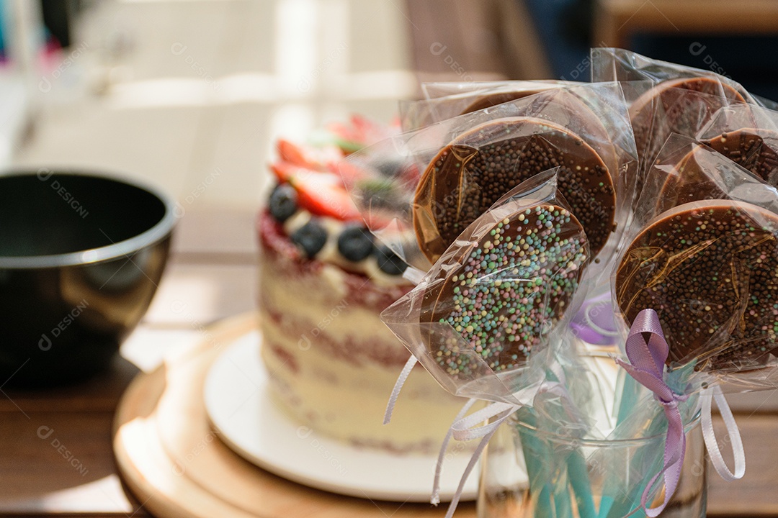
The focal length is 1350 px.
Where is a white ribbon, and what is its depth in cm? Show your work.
Pixel: (730, 432)
Edges: (709, 387), (733, 479)
Size in the image = √((733 − 709)² + (479 − 387)²) = 95 px
Actual size ≈ 3.5 cm
Depth = focal length × actual size / size in the image = 1350 × 3.5 / 95 = 49.7 cm
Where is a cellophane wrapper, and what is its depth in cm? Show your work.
Pixel: (470, 139)
Edges: (353, 197), (629, 123)
Size in the image = √((629 − 353)² + (197 − 123)²) = 286 px
Actual size ≈ 10.3 cm
Depth = focal length × actual size / size in the image = 1350 × 10.3 / 286 = 48.6 cm
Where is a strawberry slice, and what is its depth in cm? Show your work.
Pixel: (324, 196)
Edges: (291, 178), (361, 216)
Size in the image = √((361 − 291)² + (216 − 178)²) = 80 px
Actual size ≈ 3.9 cm
Depth = focal length × actual size / size in the image = 1350 × 3.9 / 80 = 65.8 cm
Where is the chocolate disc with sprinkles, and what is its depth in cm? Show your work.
Pixel: (503, 172)
Edges: (416, 191), (606, 167)
Size in the image = √((606 − 416)² + (191 − 167)²) = 192 px
Actual size ≈ 6.8 cm
Depth = focal length × actual size / size in the image = 1350 × 6.8 / 192 = 47.8 cm
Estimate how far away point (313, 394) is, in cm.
65.1
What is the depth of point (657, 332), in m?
0.459
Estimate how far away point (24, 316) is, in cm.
63.3
